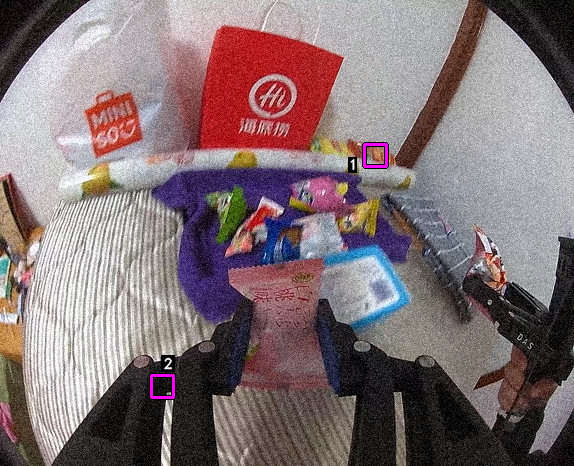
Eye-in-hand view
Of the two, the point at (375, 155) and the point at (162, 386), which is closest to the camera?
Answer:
The point at (162, 386).
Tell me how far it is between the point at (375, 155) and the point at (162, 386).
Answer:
About 68.4 cm.
